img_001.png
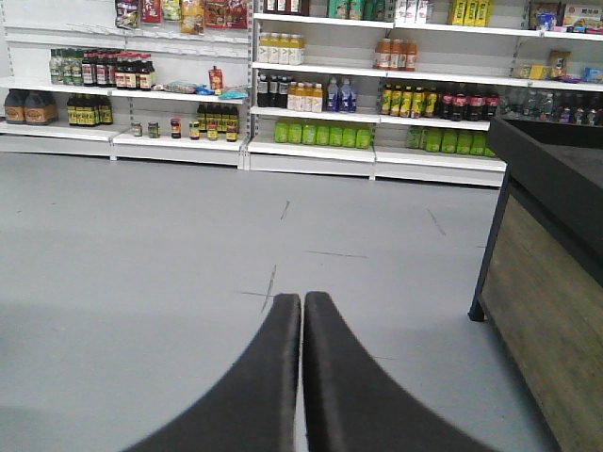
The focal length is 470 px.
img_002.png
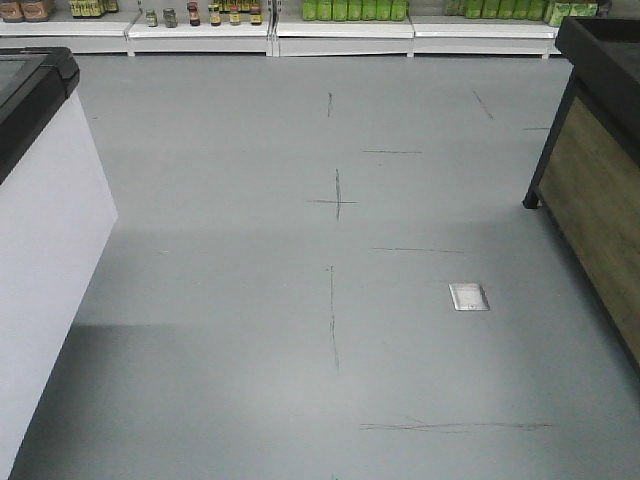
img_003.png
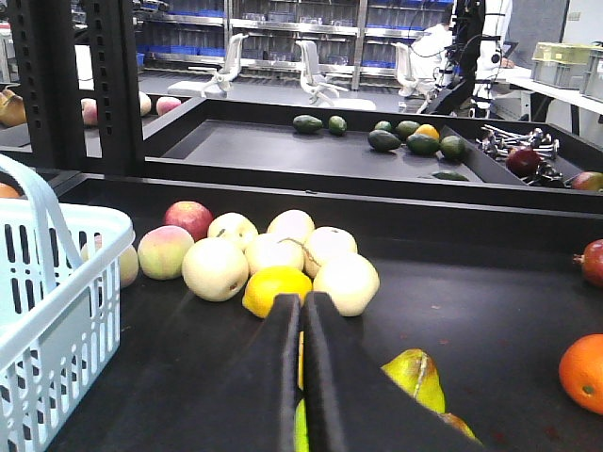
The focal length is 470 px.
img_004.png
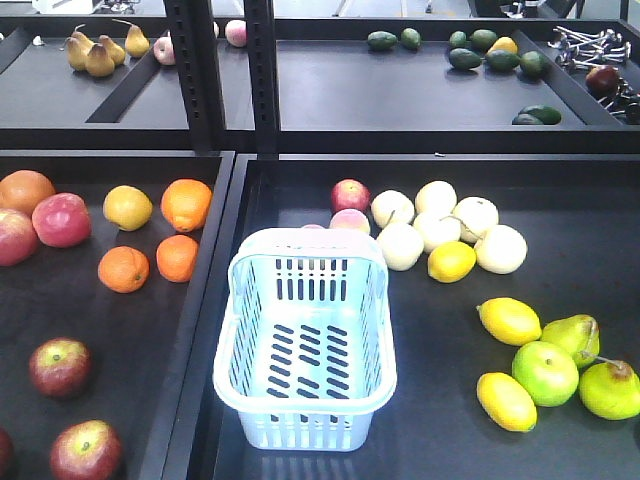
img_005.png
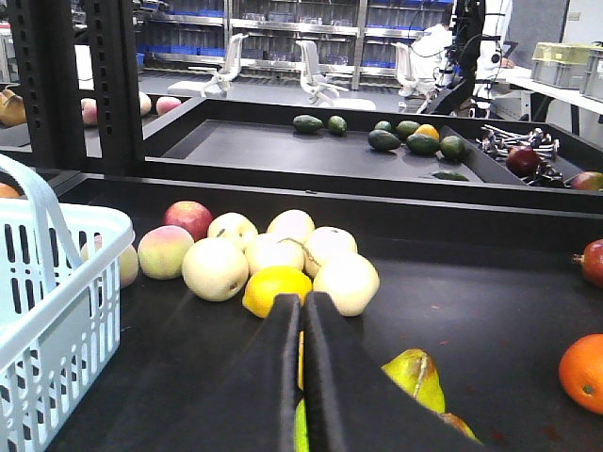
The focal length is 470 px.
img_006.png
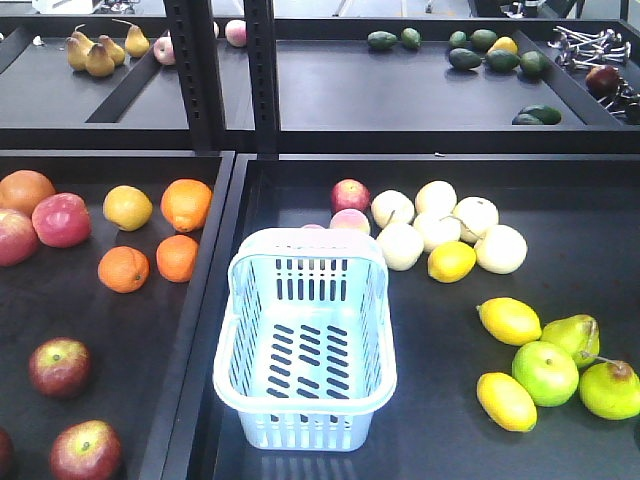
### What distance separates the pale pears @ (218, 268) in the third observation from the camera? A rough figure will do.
About 0.6 meters

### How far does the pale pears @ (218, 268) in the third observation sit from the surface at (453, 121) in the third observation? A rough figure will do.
About 1.2 meters

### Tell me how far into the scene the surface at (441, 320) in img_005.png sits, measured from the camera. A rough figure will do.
About 0.6 meters

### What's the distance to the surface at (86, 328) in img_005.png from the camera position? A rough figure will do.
About 0.4 meters

